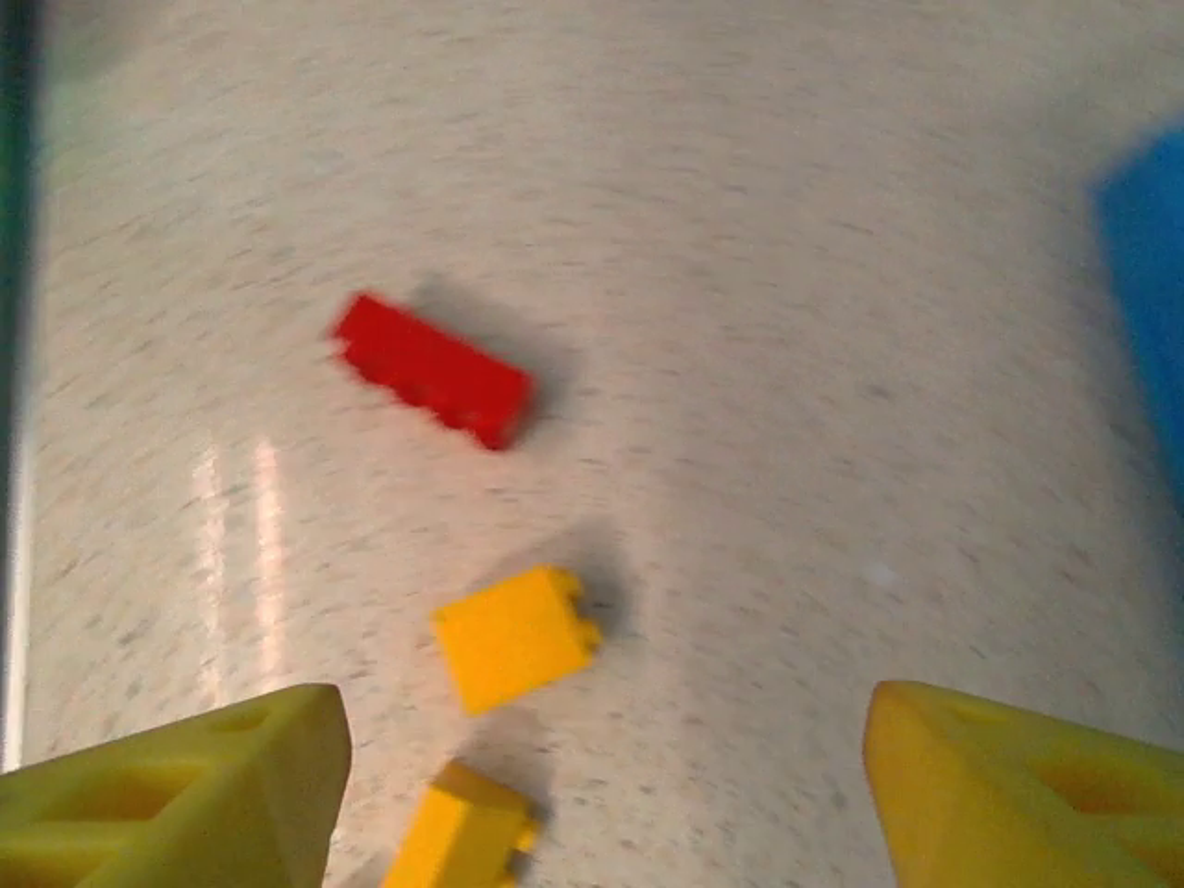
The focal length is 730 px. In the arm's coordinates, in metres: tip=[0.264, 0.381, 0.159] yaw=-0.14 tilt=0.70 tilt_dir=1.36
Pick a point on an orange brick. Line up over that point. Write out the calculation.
Orange brick: at (515, 639)
Going straight down, the gripper lands at: (580, 670)
Gap right in the picture ~ -0.018 m
Gap up in the picture ~ 0.009 m
Picture right, in the arm's axes = (cos(yaw), sin(yaw)) = (cos(-0.14), sin(-0.14)) = (0.990, -0.140)
Picture up, in the arm's axes = (-sin(yaw), cos(yaw)) = (0.140, 0.990)
Move = gap right * picture right + gap up * picture up = -0.018 * (0.990, -0.140) + 0.009 * (0.140, 0.990) = (-0.017, 0.011) m
Target = tip + move = (0.264, 0.381) + (-0.017, 0.011) = (0.247, 0.392) m
Length of the move = sqrt((-0.017)**2 + 0.011**2) = 0.02025 m
Lined up before the move (within 0.02 m)? 0.02025 >= 0.02, so no
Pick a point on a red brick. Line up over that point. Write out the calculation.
Red brick: at (430, 367)
Going straight down, the gripper lands at: (580, 670)
Gap right in the picture ~ -0.045 m
Gap up in the picture ~ 0.090 m
Picture right, in the arm's axes = (cos(yaw), sin(yaw)) = (cos(-0.14), sin(-0.14)) = (0.990, -0.140)
Picture up, in the arm's axes = (-sin(yaw), cos(yaw)) = (0.140, 0.990)
Move = gap right * picture right + gap up * picture up = -0.045 * (0.990, -0.140) + 0.090 * (0.140, 0.990) = (-0.032, 0.095) m
Target = tip + move = (0.264, 0.381) + (-0.032, 0.095) = (0.232, 0.476) m
Length of the move = sqrt((-0.032)**2 + 0.095**2) = 0.100 m
Lined up before the move (within 0.02 m)? 0.100 >= 0.02, so no
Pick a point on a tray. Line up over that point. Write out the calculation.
Tray: at (1147, 243)
Going straight down, the gripper lands at: (580, 670)
Gap right in the picture ~ 0.180 m
Gap up in the picture ~ 0.127 m
Picture right, in the arm's axes = (cos(yaw), sin(yaw)) = (cos(-0.14), sin(-0.14)) = (0.990, -0.140)
Picture up, in the arm's axes = (-sin(yaw), cos(yaw)) = (0.140, 0.990)
Move = gap right * picture right + gap up * picture up = 0.180 * (0.990, -0.140) + 0.127 * (0.140, 0.990) = (0.196, 0.101) m
Target = tip + move = (0.264, 0.381) + (0.196, 0.101) = (0.460, 0.482) m
Length of the move = sqrt(0.196**2 + 0.101**2) = 0.220 m
Lined up before the move (within 0.02 m)? 0.220 >= 0.02, so no
